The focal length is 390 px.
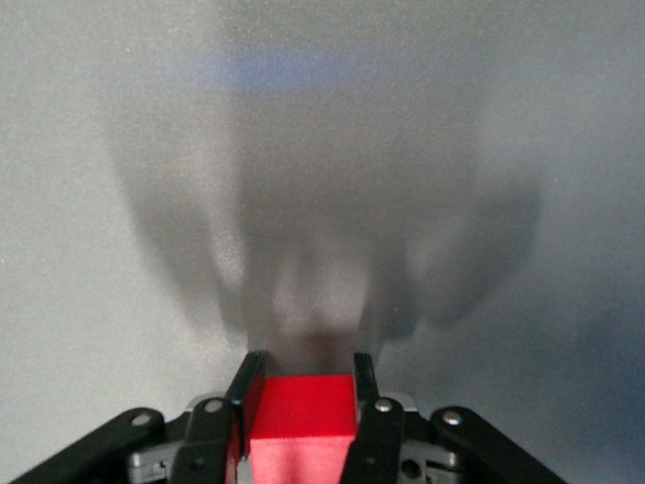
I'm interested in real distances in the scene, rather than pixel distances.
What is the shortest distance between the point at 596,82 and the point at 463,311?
88mm

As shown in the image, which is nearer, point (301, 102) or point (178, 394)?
point (301, 102)

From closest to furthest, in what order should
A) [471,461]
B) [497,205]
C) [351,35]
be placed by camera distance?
[471,461] < [351,35] < [497,205]

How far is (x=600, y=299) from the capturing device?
0.152m

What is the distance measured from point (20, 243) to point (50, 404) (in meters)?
0.070

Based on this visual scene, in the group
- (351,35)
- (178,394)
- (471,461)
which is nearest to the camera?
(471,461)

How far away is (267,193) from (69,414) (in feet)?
0.409

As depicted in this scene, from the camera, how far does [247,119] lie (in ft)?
0.395

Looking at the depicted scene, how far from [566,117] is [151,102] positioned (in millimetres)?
131

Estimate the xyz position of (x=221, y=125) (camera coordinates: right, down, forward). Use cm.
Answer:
(-3.2, -3.7, 12.1)

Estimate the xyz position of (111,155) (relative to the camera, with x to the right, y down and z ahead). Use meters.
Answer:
(-0.067, -0.028, 0.122)

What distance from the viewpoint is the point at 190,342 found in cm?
14.8

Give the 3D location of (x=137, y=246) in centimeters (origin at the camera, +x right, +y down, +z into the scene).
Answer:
(-6.4, 0.1, 13.3)

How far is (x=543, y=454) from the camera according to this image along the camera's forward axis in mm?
181

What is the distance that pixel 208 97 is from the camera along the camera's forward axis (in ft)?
0.385

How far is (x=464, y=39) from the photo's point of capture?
4.55 inches

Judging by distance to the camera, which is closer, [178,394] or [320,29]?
[320,29]

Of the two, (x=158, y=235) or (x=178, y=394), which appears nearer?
(x=158, y=235)

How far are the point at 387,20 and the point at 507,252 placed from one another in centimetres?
8.9

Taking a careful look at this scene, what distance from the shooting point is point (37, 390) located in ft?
0.500

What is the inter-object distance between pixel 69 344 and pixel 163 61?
10.9 cm

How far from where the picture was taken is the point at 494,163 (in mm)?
130

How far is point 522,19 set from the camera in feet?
0.375
